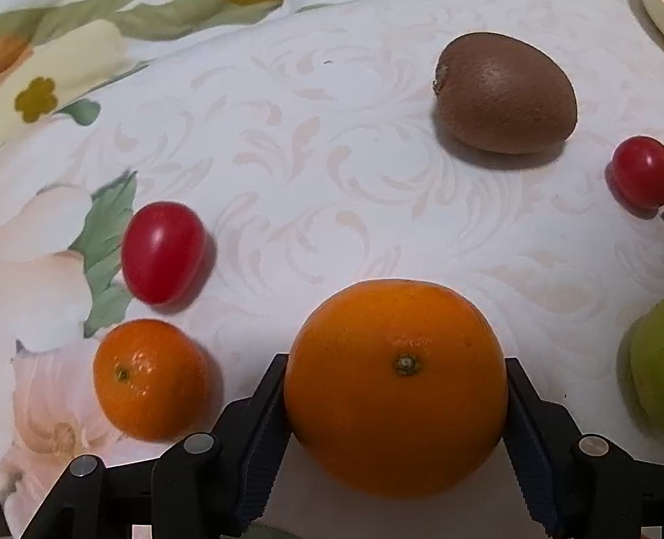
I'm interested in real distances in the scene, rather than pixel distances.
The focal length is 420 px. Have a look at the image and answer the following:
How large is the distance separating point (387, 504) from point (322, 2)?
48.7 cm

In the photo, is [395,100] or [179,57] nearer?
[395,100]

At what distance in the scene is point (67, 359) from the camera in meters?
0.135

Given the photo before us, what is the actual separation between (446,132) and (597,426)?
0.439ft

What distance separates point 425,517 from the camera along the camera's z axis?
11.2cm

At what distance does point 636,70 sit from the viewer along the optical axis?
18.9 centimetres

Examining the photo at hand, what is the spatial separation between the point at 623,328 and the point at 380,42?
7.04 inches

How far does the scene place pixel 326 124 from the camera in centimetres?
17.1

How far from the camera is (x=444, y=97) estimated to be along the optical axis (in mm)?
144

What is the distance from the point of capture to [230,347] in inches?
5.35

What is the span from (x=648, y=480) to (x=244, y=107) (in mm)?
196

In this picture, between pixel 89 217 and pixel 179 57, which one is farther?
pixel 179 57

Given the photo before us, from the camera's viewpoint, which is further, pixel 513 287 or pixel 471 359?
pixel 513 287

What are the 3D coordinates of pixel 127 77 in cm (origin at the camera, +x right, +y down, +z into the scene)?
(-11.8, -10.3, 19.3)

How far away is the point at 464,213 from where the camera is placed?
5.96 inches

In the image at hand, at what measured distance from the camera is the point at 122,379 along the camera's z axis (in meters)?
0.103

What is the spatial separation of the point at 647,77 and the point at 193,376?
292 millimetres

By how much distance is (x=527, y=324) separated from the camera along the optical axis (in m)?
0.134

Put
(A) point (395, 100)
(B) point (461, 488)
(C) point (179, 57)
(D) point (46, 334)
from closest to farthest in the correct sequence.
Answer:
(B) point (461, 488) < (D) point (46, 334) < (A) point (395, 100) < (C) point (179, 57)

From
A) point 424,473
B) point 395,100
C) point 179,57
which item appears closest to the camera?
point 424,473

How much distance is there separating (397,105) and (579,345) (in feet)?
0.416

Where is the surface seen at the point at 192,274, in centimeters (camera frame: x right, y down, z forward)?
(-4.8, 0.2, 13.6)

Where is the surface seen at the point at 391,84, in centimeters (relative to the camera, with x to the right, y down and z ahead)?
(2.6, -8.7, 18.0)
